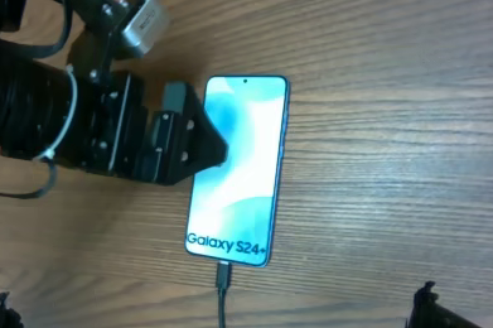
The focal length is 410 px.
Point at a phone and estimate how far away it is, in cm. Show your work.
Pixel: (246, 100)
Endpoints: (225, 261), (250, 75)
Size in the image = √((250 − 225)² + (261 − 75)²) = 188 px
Physical size ≈ 15.8 cm
Distance = focal length × physical size ÷ size in the image = 410 × 15.8 ÷ 188 = 34.5 cm
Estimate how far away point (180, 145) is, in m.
0.27
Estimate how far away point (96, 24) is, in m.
0.28
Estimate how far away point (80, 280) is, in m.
0.40
